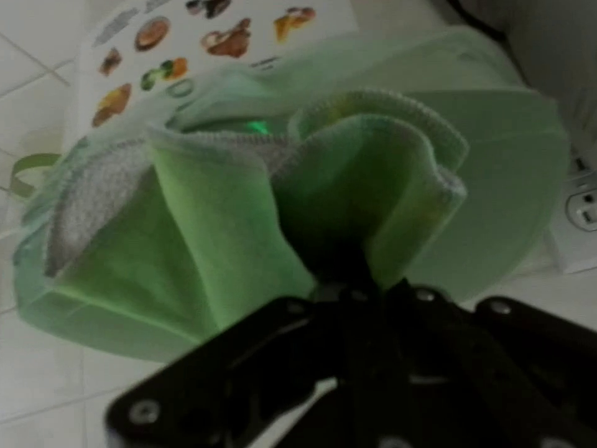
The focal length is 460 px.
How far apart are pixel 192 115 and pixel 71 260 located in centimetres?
6.4

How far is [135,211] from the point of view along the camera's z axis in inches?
5.69

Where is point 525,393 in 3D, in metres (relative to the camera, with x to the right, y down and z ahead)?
(0.041, 0.030, 0.083)

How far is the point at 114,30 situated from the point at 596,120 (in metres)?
0.283

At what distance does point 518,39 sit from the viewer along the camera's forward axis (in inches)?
13.17

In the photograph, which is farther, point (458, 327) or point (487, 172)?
point (487, 172)

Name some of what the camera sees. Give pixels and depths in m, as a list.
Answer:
- green cloth (234,230): 0.134 m

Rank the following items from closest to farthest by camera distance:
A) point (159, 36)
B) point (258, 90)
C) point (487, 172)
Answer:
1. point (258, 90)
2. point (487, 172)
3. point (159, 36)

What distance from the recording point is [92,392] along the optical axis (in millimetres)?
415

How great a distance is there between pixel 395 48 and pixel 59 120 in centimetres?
33.8

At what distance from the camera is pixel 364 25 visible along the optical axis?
0.206 metres

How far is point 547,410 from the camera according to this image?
78 millimetres

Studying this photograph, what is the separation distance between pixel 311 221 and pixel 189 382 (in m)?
0.072

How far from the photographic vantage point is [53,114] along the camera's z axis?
0.396 m

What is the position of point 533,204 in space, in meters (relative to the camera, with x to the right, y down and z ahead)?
(0.107, -0.009, 0.212)

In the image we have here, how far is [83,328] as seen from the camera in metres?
0.192

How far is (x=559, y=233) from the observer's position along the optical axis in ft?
1.049

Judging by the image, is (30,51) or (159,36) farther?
(30,51)
